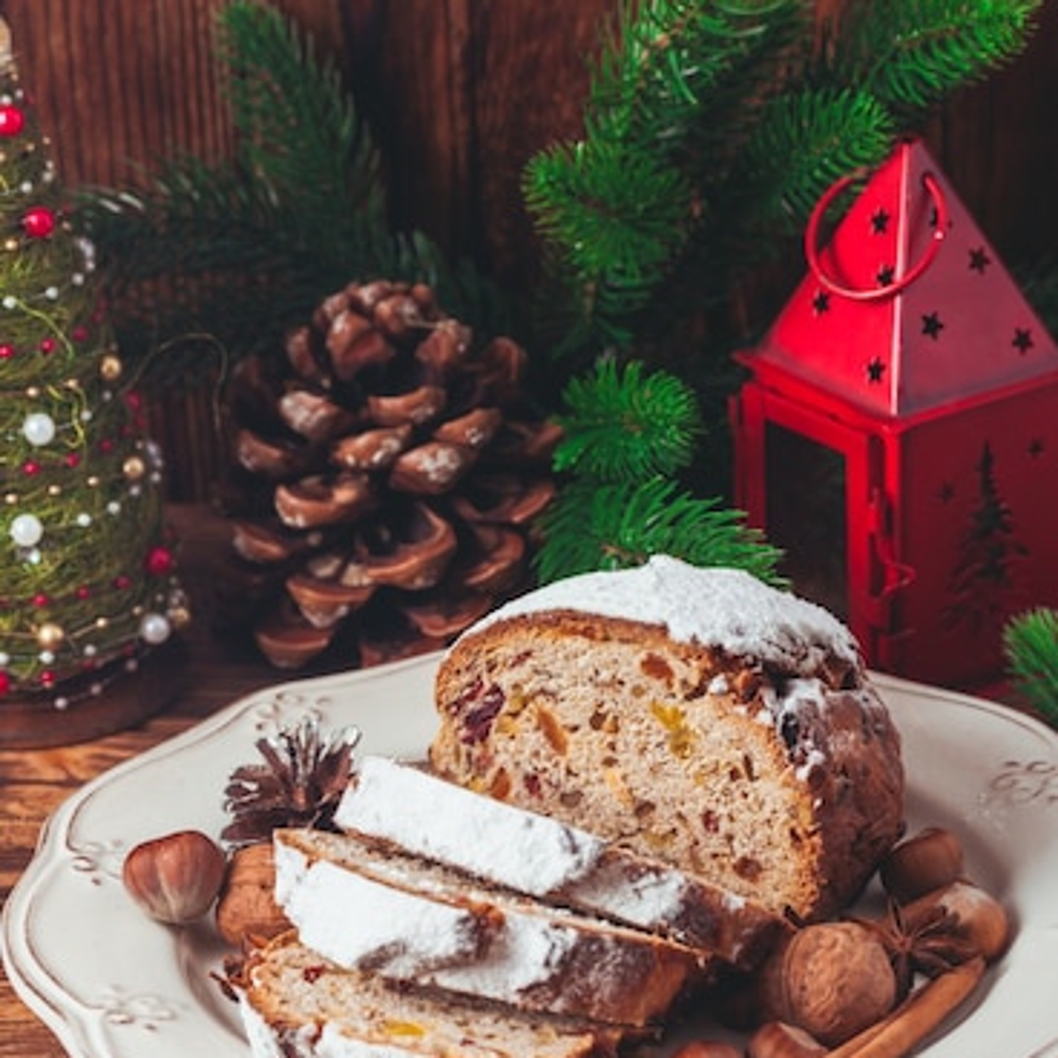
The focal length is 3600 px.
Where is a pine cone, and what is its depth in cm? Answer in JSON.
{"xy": [380, 478], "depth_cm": 101.7}
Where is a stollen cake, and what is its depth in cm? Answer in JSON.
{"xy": [682, 728], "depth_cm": 88.0}
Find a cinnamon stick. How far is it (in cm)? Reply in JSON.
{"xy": [898, 1030], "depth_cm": 82.3}
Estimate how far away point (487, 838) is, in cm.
85.1
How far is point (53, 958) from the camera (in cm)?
85.1
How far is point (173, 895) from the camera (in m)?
0.876
